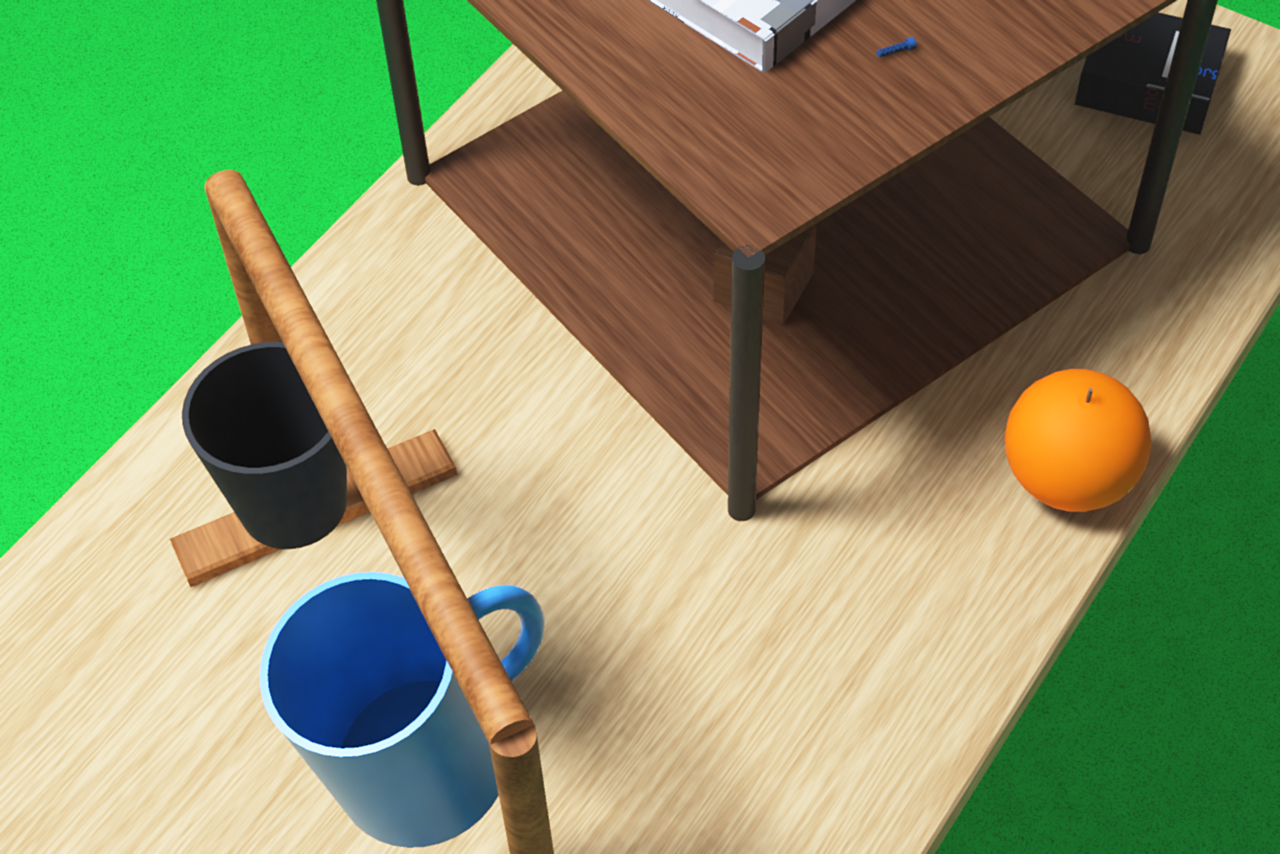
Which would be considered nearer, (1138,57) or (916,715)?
(916,715)

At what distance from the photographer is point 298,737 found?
2.540 ft

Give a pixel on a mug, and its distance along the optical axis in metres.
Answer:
(375, 687), 0.884 metres

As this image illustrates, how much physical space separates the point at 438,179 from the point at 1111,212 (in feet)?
1.38

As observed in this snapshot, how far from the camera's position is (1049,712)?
1750 mm

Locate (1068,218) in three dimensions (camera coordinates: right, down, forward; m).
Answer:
(0.263, -0.128, 1.239)

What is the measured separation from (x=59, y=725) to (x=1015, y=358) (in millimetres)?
575

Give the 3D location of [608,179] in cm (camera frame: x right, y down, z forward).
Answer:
(-2.0, -15.6, 126.8)

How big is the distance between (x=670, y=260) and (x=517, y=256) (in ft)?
0.31

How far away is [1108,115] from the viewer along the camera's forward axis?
1.30 meters

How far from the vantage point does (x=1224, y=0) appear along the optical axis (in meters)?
2.26

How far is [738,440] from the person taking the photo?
3.479ft

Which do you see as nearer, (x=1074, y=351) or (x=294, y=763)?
(x=294, y=763)

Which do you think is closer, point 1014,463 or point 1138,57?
point 1014,463

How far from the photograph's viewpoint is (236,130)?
218.4cm

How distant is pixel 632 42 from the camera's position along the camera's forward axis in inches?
40.90

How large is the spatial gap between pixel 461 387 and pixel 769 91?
27.9cm

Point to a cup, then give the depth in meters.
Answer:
(261, 430), 0.922 meters

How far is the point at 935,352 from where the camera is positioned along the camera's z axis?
1181 millimetres
